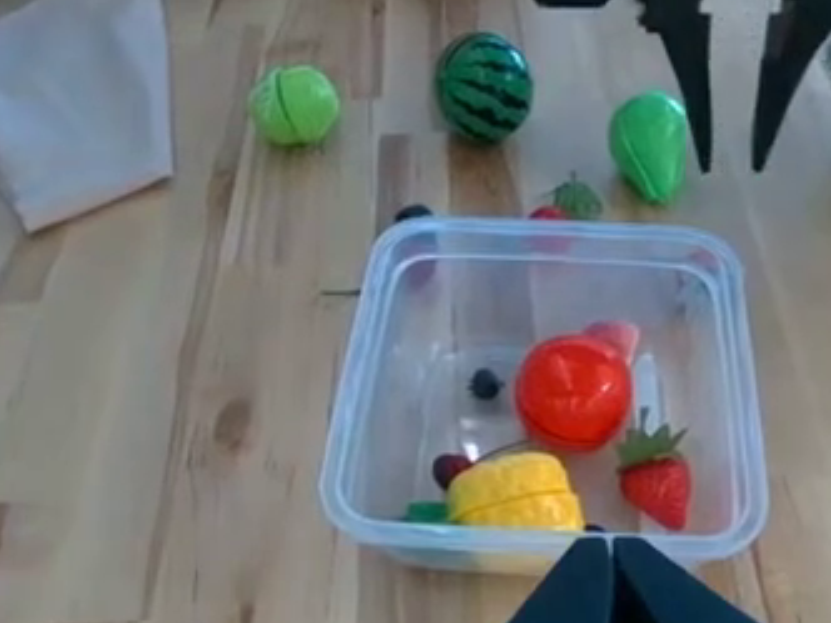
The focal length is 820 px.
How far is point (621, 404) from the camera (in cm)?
36.9
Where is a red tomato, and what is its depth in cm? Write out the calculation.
Location: (574, 386)
Edges: (514, 394), (629, 394)
Size in the image = 629 − 514 = 115 px
Actual size ≈ 5.3 cm
Distance = focal length × actual size ÷ size in the image = 820 × 5.3 ÷ 115 = 37.8 cm
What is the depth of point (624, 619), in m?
0.087
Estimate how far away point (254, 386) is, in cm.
41.3
